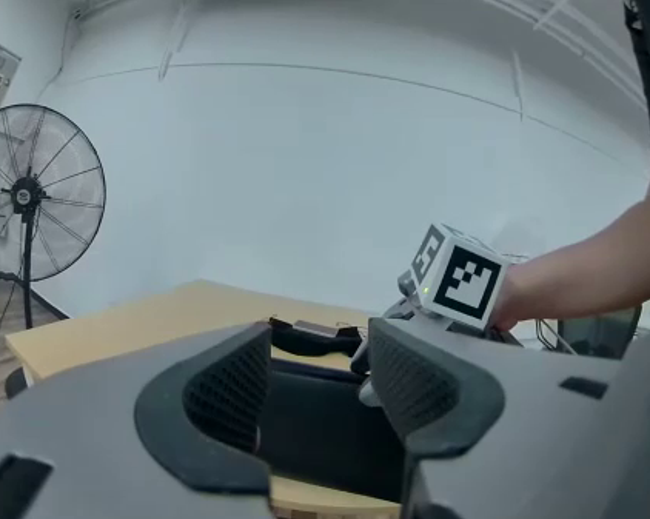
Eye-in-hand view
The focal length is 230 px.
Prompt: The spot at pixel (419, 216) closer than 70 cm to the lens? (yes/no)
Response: no

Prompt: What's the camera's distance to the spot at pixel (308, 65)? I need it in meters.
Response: 1.197 m

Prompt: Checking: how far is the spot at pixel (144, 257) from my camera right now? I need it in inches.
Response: 51.7 in

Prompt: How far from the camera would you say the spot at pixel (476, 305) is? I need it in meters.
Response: 0.177 m

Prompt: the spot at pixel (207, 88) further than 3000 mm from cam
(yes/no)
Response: no

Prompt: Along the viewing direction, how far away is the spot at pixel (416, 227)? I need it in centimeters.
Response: 129.3 cm

